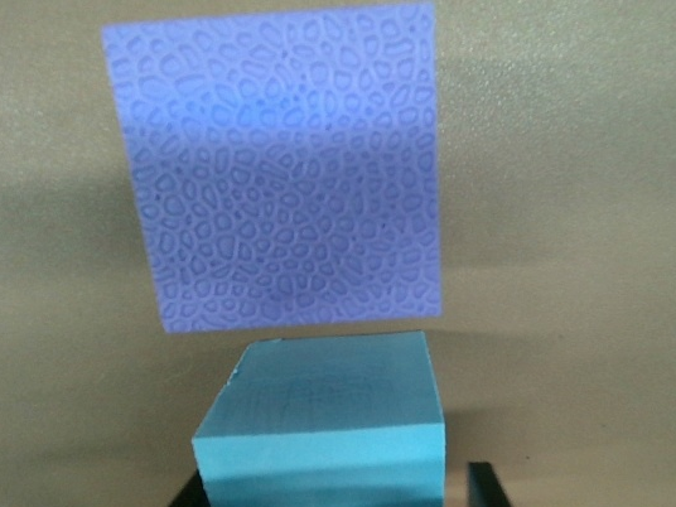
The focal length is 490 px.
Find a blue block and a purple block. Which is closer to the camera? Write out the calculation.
Blue block: at (320, 438), depth ≈ 11.7 cm
Purple block: at (279, 131), depth ≈ 14.9 cm
Comparison: 11.7 < 14.9
Answer: blue block
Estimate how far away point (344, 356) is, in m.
0.154
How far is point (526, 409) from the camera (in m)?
0.179
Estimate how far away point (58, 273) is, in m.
0.162
